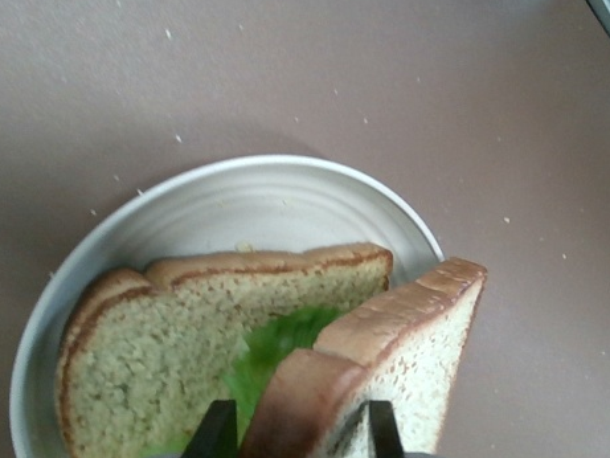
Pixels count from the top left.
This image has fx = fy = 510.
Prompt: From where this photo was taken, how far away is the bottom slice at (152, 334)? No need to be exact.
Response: roughly 20 centimeters

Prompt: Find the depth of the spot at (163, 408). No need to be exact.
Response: roughly 21 centimeters

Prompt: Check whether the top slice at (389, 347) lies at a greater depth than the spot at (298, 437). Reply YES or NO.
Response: YES

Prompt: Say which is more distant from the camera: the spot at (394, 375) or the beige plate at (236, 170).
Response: the beige plate at (236, 170)

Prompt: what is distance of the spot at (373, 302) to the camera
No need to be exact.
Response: roughly 18 centimeters

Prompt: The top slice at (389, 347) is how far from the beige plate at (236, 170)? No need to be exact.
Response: roughly 9 centimeters

